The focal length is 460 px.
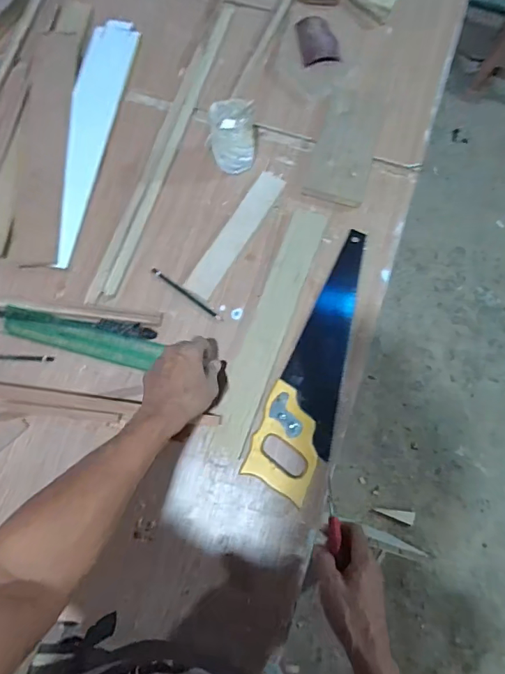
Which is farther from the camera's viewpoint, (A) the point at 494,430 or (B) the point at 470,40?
(B) the point at 470,40

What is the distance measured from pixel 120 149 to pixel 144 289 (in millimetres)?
244

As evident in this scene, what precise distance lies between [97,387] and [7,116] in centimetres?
48.8

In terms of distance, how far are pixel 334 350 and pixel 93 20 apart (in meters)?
0.726

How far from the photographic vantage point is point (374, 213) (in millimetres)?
730

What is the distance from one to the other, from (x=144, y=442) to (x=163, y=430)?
0.088 feet

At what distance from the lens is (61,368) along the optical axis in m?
0.668

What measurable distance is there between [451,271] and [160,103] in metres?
1.064

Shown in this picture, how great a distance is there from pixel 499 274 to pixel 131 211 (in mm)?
1237

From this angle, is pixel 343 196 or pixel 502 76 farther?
pixel 502 76

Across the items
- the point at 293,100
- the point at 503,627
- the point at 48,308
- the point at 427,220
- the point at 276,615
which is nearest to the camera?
the point at 276,615

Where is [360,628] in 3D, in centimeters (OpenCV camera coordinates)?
(10.6, 28.7, 45.1)

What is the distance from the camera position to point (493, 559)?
50.22 inches

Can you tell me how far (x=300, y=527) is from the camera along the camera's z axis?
0.615m

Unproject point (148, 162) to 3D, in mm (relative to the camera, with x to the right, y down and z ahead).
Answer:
(-171, -286, 751)

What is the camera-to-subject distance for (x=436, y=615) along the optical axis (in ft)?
4.123

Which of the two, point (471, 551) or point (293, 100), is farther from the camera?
point (471, 551)

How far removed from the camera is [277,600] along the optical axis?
1.938ft

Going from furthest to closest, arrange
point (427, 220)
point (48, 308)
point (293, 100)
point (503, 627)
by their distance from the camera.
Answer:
point (427, 220) → point (503, 627) → point (293, 100) → point (48, 308)

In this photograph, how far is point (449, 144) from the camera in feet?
5.153

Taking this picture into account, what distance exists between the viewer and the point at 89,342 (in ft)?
2.218

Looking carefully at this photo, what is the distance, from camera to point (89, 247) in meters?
0.706

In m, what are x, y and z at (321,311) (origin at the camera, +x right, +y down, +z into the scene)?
(0.103, -0.038, 0.685)
